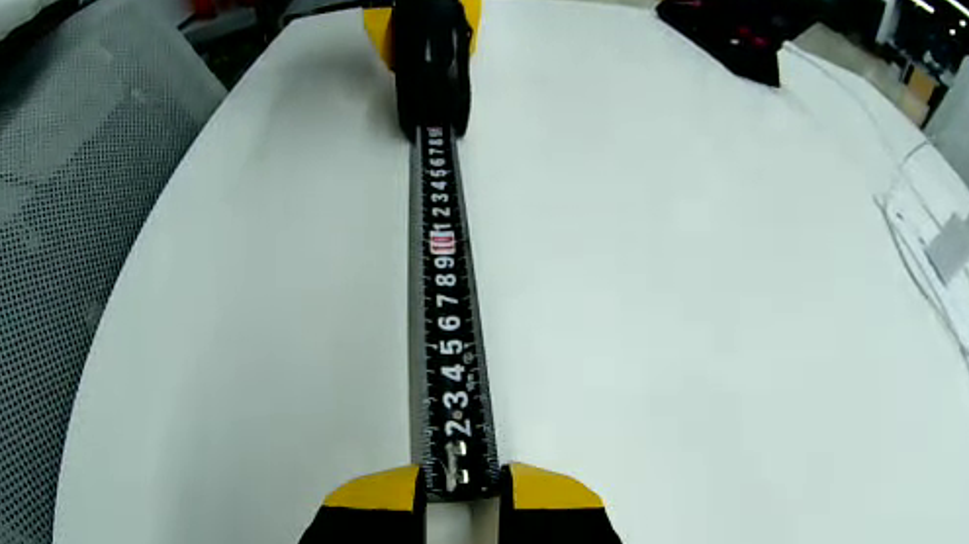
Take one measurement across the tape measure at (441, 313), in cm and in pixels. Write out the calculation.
Actual span: about 2.5 cm
Edges: (411, 317), (475, 309)
Span in pixels = sqrt((475 - 411)^2 + (317 - 309)^2) = 64 px
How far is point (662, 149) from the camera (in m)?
0.25
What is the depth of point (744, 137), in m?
0.27
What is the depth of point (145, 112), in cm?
25.0
